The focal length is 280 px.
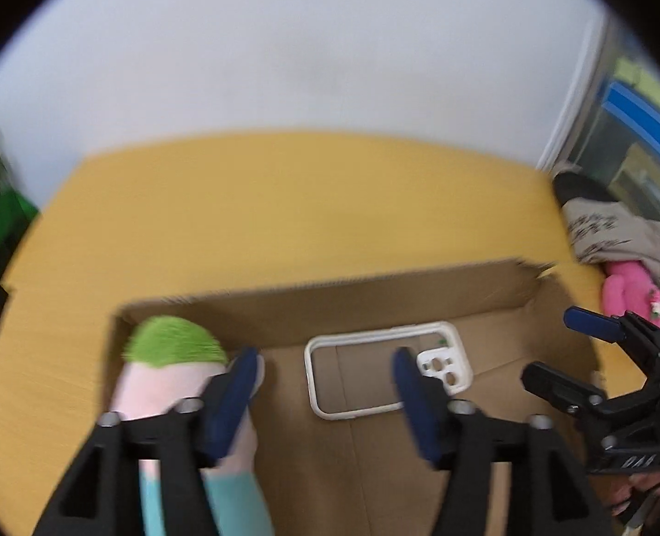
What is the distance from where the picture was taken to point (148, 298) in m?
0.258

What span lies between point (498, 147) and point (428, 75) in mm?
307

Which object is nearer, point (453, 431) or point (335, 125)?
point (453, 431)

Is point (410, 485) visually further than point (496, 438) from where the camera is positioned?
Yes

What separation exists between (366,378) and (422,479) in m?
0.107

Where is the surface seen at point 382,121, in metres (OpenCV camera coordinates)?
(0.115, -0.319, 0.547)

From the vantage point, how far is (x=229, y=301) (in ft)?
0.619

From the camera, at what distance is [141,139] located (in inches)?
18.08

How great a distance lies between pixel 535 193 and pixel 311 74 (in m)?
0.572

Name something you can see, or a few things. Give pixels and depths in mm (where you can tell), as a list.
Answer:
- yellow table [276,200]: 379 mm
- pink plush [626,288]
- open cardboard box [369,293]: 221 mm

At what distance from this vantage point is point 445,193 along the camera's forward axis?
45.0cm

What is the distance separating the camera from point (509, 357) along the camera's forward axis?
0.835ft

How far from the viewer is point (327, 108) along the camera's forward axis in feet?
1.669

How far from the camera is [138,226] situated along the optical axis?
322 mm

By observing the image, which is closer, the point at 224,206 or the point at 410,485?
the point at 410,485

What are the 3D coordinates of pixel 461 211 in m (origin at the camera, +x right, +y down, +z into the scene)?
(0.216, -0.093, 0.421)

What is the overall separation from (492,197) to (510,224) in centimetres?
8.0

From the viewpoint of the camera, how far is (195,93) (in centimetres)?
42.1
